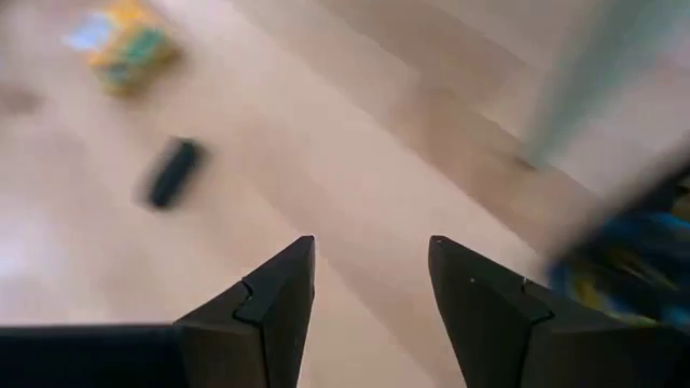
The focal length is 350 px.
> Estimate how far from the lens the point at 85,118 is. Answer in a sentence.
The distance from the camera to the point at 85,118 comes out to 319 millimeters.
> Estimate the distance from the camera to the point at 567,53. Answer in a sentence.
The picture puts the point at 567,53 at a depth of 227 millimeters.
> does the camera sit more than 75 millimeters from the point at 32,358
Answer yes or no.
No.
> The point at 35,141 — depth? Answer in a sentence.
The point at 35,141 lies at roughly 327 millimeters from the camera.
> Find the depth of the point at 478,217. Answer in a sentence.
The scene depth at the point at 478,217 is 213 millimeters.
> At what distance from the camera does the point at 123,210 appear? Answer in a sentence.
The picture puts the point at 123,210 at a depth of 280 millimeters.
> How far from the camera would you say the point at 519,295 is? Answer in a sentence.
The distance from the camera to the point at 519,295 comes out to 68 millimeters.
